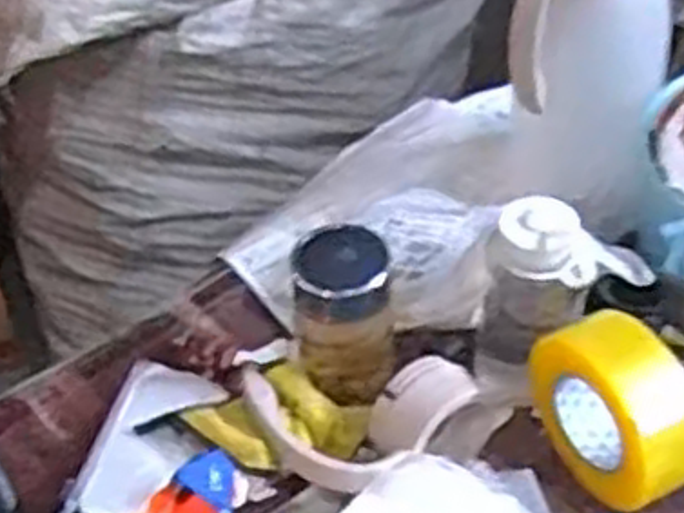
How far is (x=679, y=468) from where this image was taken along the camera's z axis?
81.9 centimetres

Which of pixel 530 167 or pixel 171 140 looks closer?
pixel 530 167

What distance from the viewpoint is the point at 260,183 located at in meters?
1.489

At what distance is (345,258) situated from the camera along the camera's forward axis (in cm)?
84.8

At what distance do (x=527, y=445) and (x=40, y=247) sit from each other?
0.856 metres

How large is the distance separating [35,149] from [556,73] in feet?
2.383

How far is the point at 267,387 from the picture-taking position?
0.875 m

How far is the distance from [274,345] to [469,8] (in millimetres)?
767

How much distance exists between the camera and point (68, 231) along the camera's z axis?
1.547m

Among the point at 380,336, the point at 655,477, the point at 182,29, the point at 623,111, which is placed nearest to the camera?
the point at 655,477

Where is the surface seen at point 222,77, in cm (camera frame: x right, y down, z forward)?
(-14.0, -20.9, 140.8)

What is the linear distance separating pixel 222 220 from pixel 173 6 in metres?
0.281

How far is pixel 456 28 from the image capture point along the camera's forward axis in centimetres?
156.8

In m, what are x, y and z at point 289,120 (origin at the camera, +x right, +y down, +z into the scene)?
(-0.063, -0.163, 1.448)

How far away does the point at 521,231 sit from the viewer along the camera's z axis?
2.759 ft

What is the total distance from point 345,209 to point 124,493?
333 millimetres

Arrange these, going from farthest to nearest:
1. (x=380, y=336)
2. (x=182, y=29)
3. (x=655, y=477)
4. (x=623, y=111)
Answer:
(x=182, y=29) → (x=623, y=111) → (x=380, y=336) → (x=655, y=477)

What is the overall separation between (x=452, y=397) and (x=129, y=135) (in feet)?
2.502

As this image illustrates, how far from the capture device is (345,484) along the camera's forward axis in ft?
2.749

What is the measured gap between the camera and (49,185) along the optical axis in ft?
4.993

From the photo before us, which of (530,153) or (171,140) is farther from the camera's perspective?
(171,140)

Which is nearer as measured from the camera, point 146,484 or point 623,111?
point 146,484

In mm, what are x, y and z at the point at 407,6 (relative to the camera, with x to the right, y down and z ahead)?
(80, -309, 1502)
